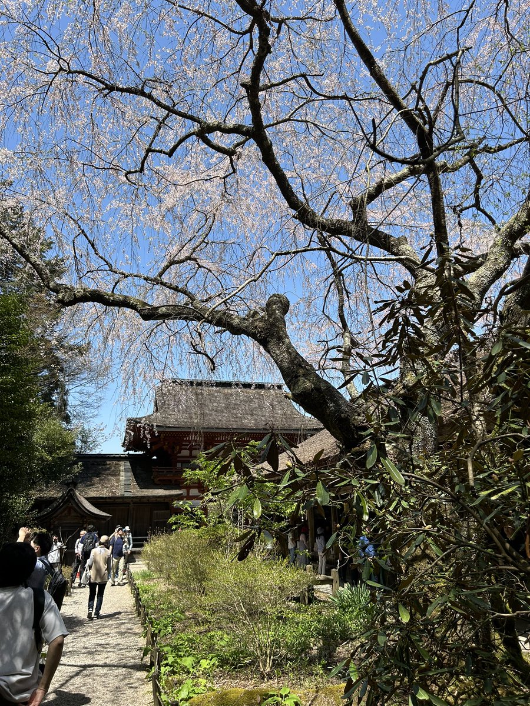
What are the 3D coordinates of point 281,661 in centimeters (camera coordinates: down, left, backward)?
(304, -17, -505)

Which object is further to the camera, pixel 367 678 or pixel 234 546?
pixel 234 546

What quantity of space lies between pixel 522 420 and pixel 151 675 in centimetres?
463

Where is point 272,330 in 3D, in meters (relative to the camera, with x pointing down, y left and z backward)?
(-0.20, -0.07, -4.69)

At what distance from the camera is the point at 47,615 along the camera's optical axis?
91.0 inches

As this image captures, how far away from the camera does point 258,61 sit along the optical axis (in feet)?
13.6

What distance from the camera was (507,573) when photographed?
201cm

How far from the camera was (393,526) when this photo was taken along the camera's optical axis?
7.89 feet

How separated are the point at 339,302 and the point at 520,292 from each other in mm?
1707

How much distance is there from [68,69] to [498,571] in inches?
204

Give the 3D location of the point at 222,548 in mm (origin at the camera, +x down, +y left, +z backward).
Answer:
(2925, 631, -7684)

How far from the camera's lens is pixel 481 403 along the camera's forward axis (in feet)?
7.28

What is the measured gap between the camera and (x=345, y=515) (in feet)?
8.22

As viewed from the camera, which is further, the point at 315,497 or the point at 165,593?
the point at 165,593

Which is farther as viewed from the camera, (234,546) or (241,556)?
(234,546)

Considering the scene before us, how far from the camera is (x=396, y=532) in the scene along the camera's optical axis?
2.12m

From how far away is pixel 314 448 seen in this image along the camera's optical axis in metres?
12.0

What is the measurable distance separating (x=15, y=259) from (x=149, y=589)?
694 cm

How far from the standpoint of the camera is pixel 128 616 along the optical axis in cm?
910

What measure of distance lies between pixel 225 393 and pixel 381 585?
19.6 meters

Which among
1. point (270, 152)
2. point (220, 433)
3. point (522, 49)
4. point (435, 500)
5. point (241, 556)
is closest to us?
point (241, 556)

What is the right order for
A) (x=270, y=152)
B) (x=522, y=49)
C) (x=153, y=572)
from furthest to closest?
(x=153, y=572) > (x=270, y=152) > (x=522, y=49)

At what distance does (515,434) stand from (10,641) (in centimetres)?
220
